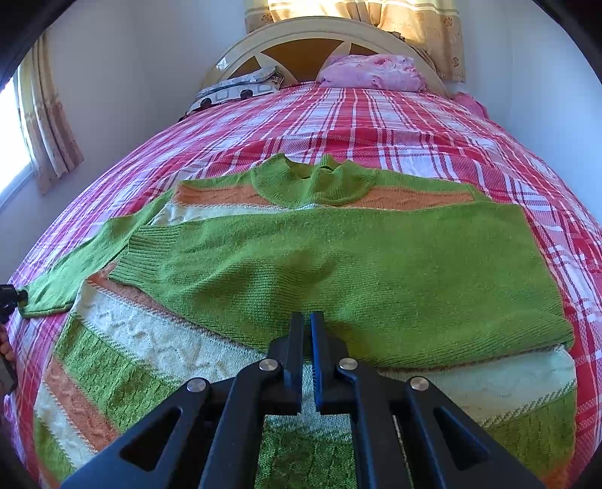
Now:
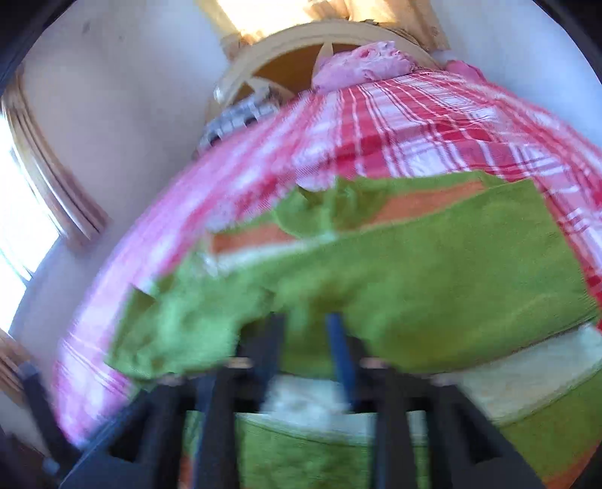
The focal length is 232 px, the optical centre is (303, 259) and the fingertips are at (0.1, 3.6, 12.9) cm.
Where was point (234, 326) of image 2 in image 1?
[189, 276]
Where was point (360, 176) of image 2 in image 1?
[349, 162]
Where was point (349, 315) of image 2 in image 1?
[321, 289]
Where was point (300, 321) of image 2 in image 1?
[264, 285]
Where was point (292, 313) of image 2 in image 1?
[256, 275]
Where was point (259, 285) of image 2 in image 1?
[223, 240]
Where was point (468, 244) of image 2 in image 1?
[453, 248]
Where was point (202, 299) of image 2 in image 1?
[156, 244]
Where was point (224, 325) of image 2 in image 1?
[174, 274]
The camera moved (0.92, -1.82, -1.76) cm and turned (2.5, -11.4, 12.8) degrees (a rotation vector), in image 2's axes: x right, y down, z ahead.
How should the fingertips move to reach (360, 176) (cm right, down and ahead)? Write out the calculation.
Match in image 1: (349, 162)
Lens distortion: too large to triangulate
Depth: about 26.6 cm
Right of the camera: about 7.0 cm
Down from the camera: about -10.1 cm
Offset = (right, down, depth) - fingertips = (7.0, -10.1, 26.6) - (0.1, 3.6, 12.9) = (6.9, -13.7, 13.7) cm
Between the fingers? no
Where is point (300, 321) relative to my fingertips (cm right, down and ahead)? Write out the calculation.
Match in image 1: (264, 285)
Lens distortion: too large to triangulate
Depth: about 14.6 cm
Right of the camera: about -0.2 cm
Down from the camera: about 4.1 cm
Offset = (right, down, depth) - fingertips = (-0.2, 4.1, 14.6) - (0.1, 3.6, 12.9) = (-0.3, 0.5, 1.7) cm
Between the fingers? no
